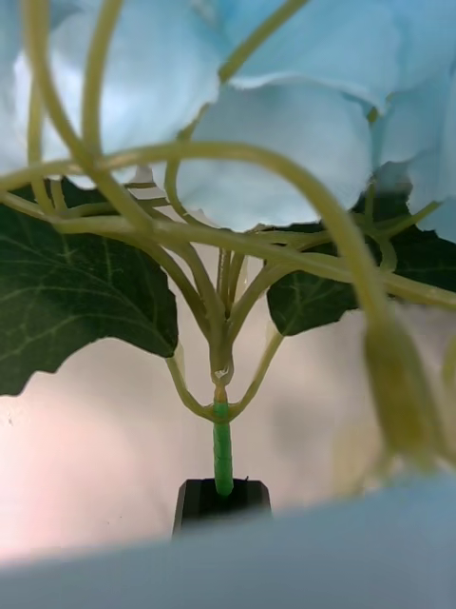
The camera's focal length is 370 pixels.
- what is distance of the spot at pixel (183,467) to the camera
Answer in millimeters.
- I'd say 141 mm.
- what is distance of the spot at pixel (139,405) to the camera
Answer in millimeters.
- I'd say 134 mm.
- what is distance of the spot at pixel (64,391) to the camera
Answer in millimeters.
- I'd say 135 mm.
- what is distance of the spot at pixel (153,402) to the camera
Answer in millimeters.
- I'd say 134 mm.
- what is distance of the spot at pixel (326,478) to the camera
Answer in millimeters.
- I'd say 139 mm.
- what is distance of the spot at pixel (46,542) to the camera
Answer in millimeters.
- I'd say 157 mm.
